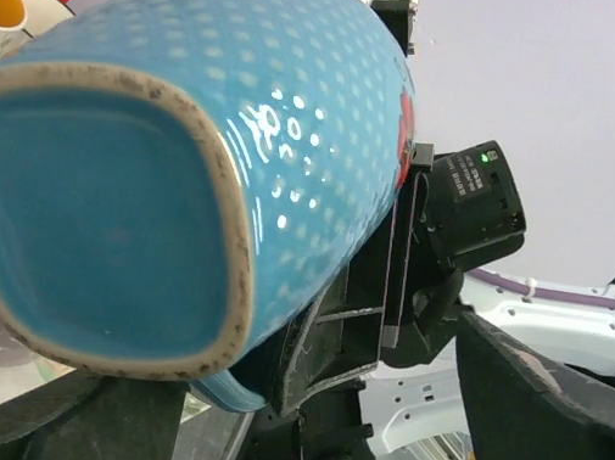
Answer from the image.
how much to nudge the hand left or right for the blue mug at pixel 174,150
[centimeters] Roughly is fine. Number only. Use signs: + is right.
Answer: -2
